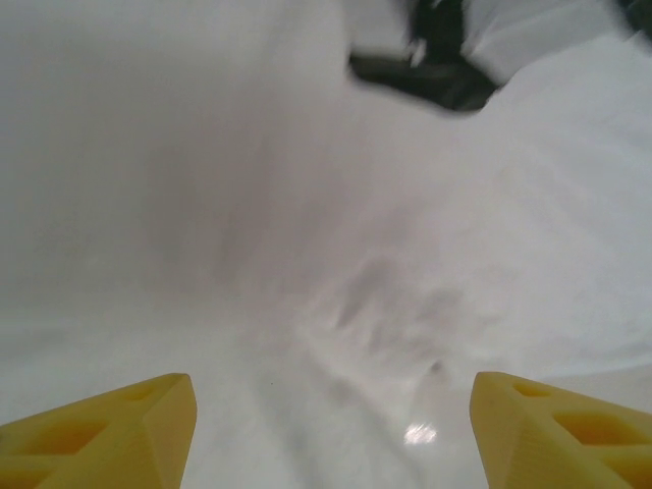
### Find the distance between the spot at pixel [131, 455] and the camera. In m, please. Just the number.
0.067

### What distance separates the spot at pixel [5, 327] from the camera? In m, please. Just the number.
0.137

### Between the spot at pixel [101, 79] and the spot at pixel [498, 180], which is at greater depth?
spot at pixel [498, 180]

### Depth of the spot at pixel [556, 456] from the viewer? In m, please. Just the number.
0.061

### Looking at this photo, what's the depth of the spot at pixel [307, 318]? In m, please. Just the number.
0.170

### Please tell me the depth of the spot at pixel [262, 319] as seen from the camera. In m, please. Just the number.
0.164

### Based on this photo, what's the distance between the spot at pixel [498, 180] and the spot at pixel [101, 79]? In m, please. Just the number.
0.180

### Q: distance between the spot at pixel [262, 319] and the spot at pixel [131, 455]? In m, please. Just the number.
0.097

